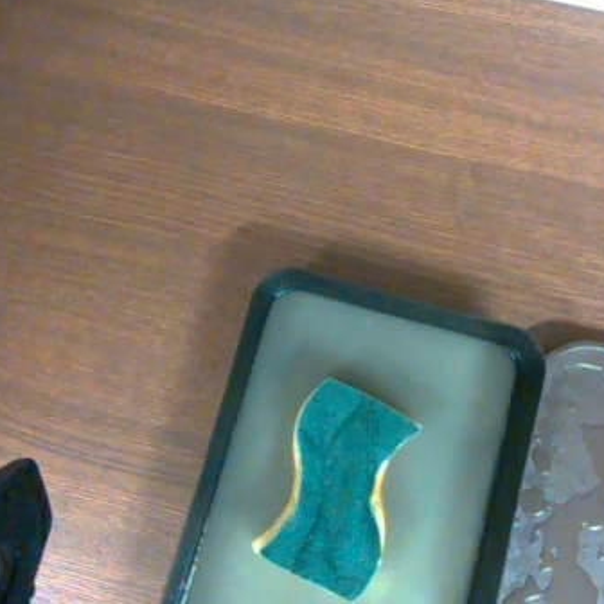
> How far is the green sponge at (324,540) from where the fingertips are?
281 mm
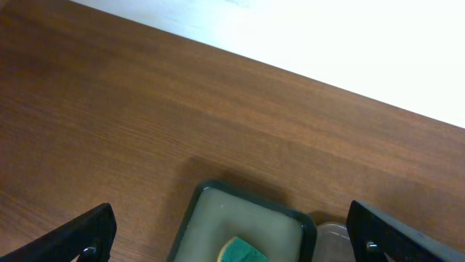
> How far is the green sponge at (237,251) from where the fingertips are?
268 mm
